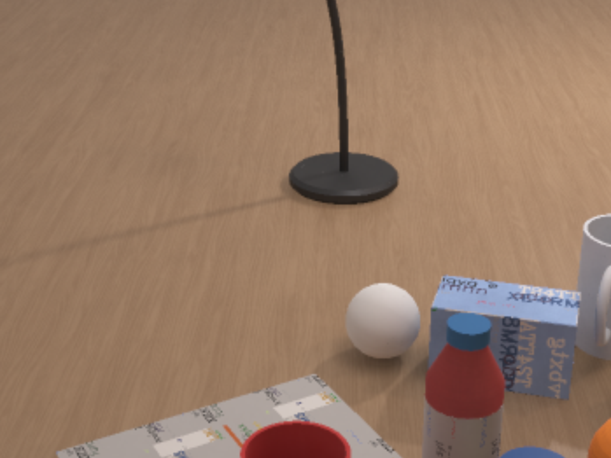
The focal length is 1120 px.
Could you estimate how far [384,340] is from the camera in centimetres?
96.9

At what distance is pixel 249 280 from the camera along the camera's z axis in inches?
44.92

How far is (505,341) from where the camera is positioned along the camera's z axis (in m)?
0.936

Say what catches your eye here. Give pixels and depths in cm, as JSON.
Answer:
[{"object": "box", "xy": [517, 331], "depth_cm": 92.9}]

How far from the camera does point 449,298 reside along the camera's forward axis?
0.955m

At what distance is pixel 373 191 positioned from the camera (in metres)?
1.311
